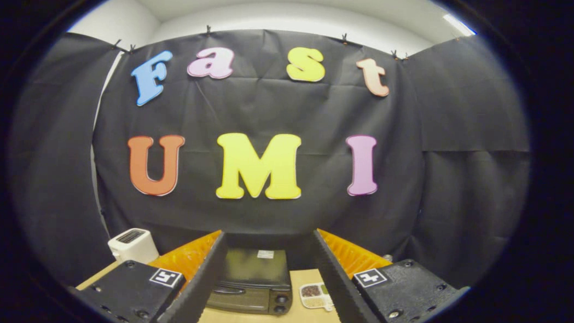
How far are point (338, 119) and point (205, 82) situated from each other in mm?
652

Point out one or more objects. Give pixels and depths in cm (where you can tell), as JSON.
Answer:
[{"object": "toaster oven", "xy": [250, 285], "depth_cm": 32.4}, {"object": "food tray", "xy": [314, 295]}]

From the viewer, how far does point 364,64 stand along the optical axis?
2.558ft

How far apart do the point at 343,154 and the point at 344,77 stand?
462 millimetres

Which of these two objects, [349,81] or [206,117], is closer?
[206,117]

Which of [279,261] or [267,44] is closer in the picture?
[279,261]

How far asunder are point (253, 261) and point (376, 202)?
63.9cm

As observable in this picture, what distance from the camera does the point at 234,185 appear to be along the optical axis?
0.702 metres

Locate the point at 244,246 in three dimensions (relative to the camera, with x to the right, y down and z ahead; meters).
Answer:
(-0.176, 0.422, 0.667)

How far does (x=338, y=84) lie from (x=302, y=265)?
103.5 cm

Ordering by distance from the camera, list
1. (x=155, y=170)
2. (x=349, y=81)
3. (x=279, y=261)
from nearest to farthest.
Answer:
(x=279, y=261), (x=155, y=170), (x=349, y=81)

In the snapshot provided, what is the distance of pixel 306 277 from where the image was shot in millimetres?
583

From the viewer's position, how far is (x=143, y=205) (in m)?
0.589

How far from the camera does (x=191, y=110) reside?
673 millimetres

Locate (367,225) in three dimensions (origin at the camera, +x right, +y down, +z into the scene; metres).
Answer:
(0.409, 0.361, 0.758)

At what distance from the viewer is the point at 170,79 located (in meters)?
0.644

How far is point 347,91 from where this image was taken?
2.546 feet

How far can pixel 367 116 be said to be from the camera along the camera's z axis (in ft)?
2.573
